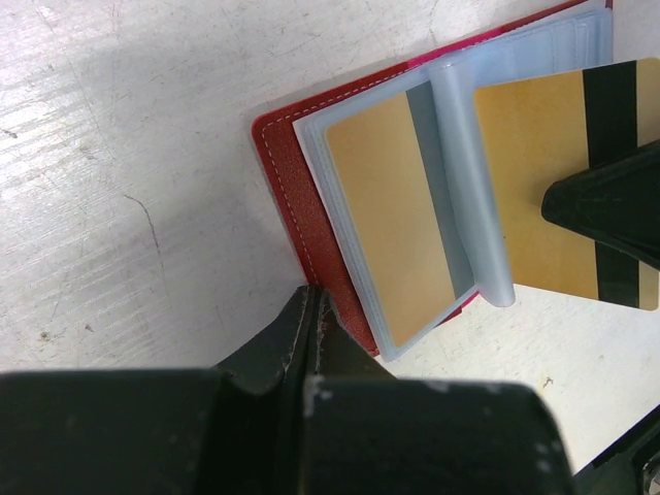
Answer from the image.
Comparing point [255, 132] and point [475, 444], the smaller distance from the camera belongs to point [475, 444].
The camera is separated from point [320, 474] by 2.9 cm.
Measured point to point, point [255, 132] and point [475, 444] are 11.4 cm apart.
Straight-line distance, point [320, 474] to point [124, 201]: 11.1 cm.
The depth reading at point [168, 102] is 11.5 cm.
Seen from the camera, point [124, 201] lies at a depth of 11.8 cm.
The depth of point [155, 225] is 12.3 cm.
